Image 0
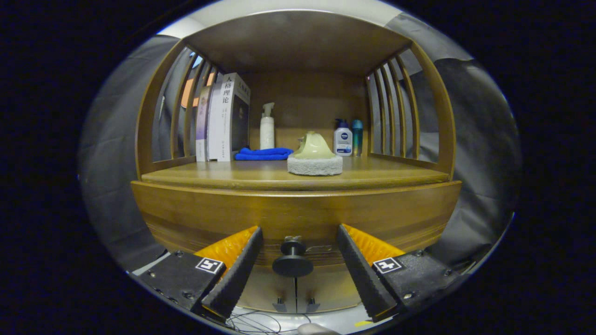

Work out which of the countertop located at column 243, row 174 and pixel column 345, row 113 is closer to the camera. the countertop located at column 243, row 174
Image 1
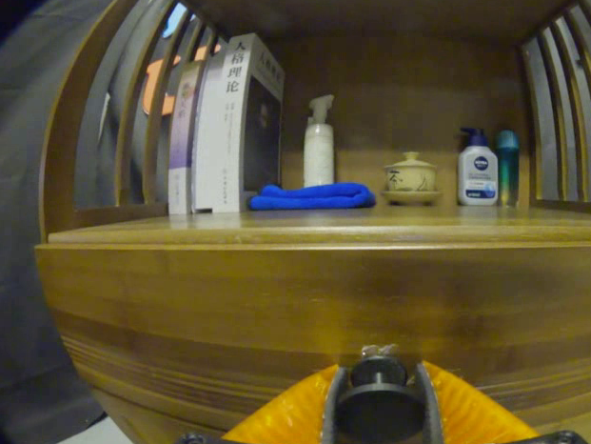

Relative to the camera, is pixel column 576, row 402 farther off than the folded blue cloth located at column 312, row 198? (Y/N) N
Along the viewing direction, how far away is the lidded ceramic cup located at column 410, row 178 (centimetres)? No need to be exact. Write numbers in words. thirty-eight centimetres
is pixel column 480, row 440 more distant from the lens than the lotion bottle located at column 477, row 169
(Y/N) N
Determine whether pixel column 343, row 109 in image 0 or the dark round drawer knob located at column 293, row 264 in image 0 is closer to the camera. the dark round drawer knob located at column 293, row 264 in image 0
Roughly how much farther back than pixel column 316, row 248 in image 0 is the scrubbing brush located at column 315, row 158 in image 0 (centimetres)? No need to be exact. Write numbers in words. three centimetres
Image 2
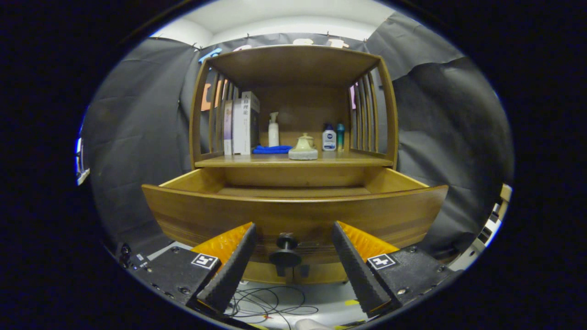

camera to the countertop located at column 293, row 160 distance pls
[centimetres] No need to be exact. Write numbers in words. thirty-five centimetres
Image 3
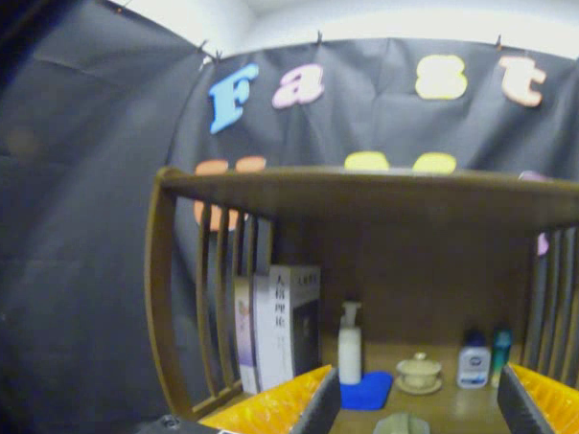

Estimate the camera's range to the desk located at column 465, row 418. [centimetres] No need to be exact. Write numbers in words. thirty-two centimetres
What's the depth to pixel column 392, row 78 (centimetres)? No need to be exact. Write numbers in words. one hundred five centimetres
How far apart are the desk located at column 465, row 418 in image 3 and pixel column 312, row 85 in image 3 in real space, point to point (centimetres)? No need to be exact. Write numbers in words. one hundred twenty-nine centimetres
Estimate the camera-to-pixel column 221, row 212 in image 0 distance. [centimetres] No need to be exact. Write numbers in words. fourteen centimetres
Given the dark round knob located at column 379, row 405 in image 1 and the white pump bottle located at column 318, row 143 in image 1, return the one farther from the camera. the white pump bottle
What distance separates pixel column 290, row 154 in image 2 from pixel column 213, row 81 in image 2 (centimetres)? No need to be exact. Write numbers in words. one hundred fifteen centimetres
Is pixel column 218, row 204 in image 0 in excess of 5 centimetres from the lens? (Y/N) Y
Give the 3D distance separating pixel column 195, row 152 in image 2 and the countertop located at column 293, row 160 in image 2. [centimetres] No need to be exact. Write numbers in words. twenty-seven centimetres
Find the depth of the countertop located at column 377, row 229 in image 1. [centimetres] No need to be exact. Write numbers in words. thirteen centimetres
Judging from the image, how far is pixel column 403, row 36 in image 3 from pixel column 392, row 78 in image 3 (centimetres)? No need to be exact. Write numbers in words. thirty-six centimetres
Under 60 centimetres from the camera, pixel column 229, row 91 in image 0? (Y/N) Y
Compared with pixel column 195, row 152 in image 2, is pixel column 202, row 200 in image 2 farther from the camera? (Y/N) N
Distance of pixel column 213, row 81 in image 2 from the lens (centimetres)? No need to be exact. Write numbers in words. eighty-six centimetres
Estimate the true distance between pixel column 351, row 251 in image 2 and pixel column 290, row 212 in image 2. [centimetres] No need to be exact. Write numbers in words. eight centimetres
